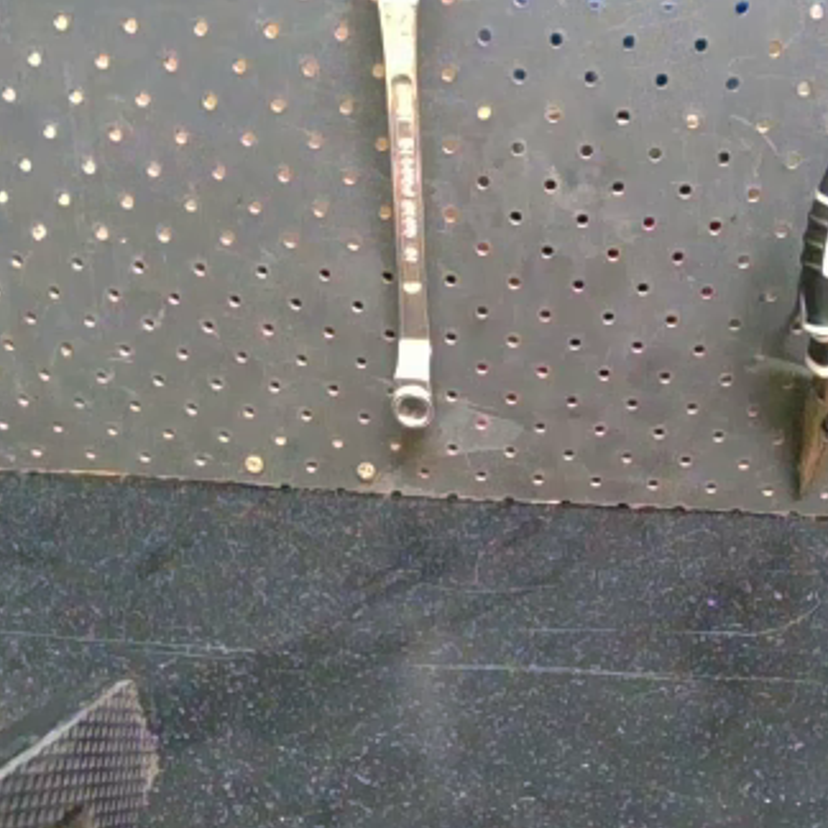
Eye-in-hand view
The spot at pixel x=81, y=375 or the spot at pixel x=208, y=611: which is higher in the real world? the spot at pixel x=81, y=375
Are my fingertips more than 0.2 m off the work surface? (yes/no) no
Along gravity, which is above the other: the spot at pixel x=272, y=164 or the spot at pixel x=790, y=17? the spot at pixel x=790, y=17
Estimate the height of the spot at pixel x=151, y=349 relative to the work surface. 0.067 m
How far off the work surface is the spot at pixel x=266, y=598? 0.000 m
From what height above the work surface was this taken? 0.227 m
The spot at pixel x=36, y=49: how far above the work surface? 0.186 m
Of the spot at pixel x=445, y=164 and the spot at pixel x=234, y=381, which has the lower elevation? the spot at pixel x=234, y=381
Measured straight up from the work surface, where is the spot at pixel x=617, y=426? 0.042 m
